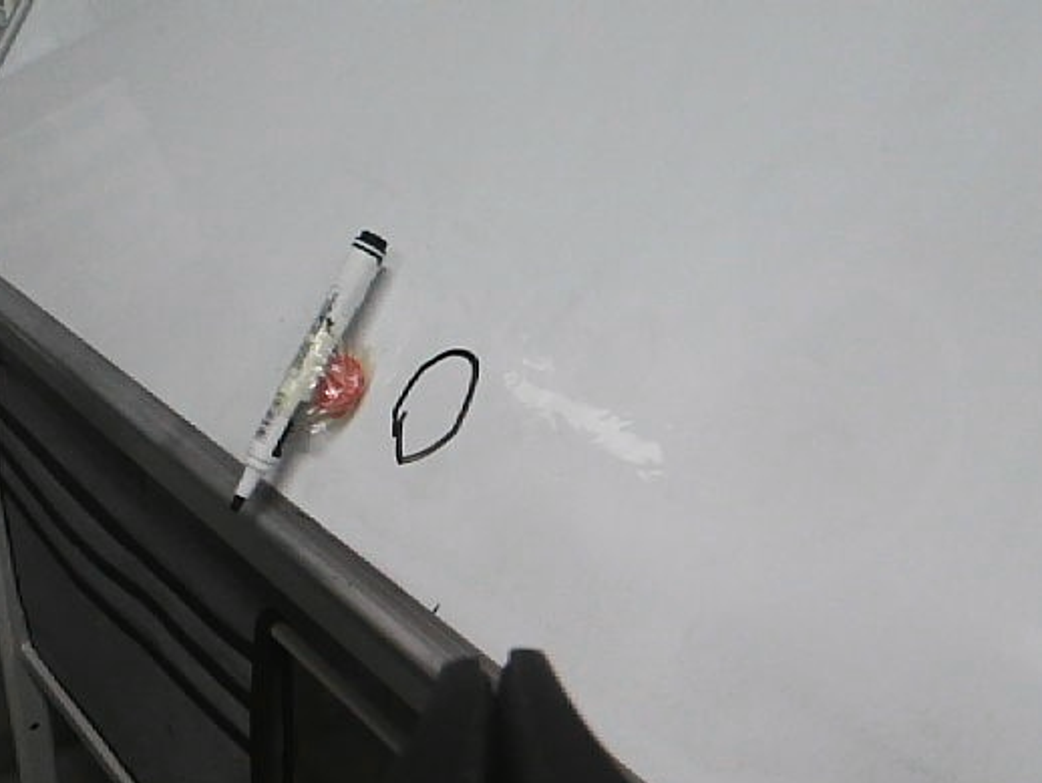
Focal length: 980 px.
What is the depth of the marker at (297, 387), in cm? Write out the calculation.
True size ≈ 13.8 cm
Opposite edges: (234, 510), (376, 237)
Size in the image = √((376 - 234)² + (510 - 237)²) = 308 px
Depth = focal length · true size / size in the image = 980 · 13.8 / 308 = 43.9 cm
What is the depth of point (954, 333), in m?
0.308
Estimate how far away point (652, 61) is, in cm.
39.9
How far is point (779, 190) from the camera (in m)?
0.353
